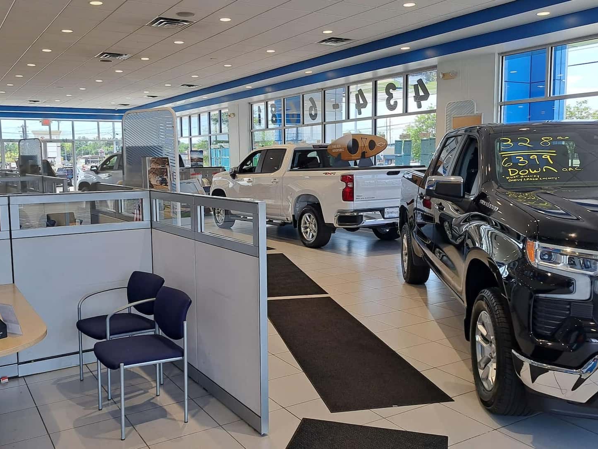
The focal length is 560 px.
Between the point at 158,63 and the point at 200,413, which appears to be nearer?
the point at 200,413

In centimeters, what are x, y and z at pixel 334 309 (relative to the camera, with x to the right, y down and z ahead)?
(36, 88, 578)

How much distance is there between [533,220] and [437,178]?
1047 mm

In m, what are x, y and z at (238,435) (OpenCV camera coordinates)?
(-0.35, 1.21, 3.19)

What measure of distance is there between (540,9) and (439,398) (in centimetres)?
676

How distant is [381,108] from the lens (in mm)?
13613

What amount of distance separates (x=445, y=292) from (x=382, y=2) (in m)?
4.45

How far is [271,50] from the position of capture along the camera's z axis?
38.3 ft

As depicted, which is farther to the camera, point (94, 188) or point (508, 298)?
point (94, 188)

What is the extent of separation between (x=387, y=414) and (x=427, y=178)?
8.05 ft

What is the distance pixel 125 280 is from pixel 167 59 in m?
9.17

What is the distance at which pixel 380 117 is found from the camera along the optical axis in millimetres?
13627

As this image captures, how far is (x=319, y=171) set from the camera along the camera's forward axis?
8830 mm

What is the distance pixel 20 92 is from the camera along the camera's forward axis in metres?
17.7

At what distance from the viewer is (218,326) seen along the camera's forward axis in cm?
358

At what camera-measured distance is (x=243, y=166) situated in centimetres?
1083

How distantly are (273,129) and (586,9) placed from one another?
1059 cm

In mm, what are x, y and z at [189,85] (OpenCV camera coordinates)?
(-3405, -4322, 17203)

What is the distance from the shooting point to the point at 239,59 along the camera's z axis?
12695 mm

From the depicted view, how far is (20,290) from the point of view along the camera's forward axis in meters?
4.02

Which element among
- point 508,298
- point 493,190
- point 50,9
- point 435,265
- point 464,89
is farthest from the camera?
point 464,89

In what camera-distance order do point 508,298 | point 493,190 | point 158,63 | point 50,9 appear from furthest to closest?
1. point 158,63
2. point 50,9
3. point 493,190
4. point 508,298

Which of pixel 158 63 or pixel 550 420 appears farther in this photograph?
pixel 158 63
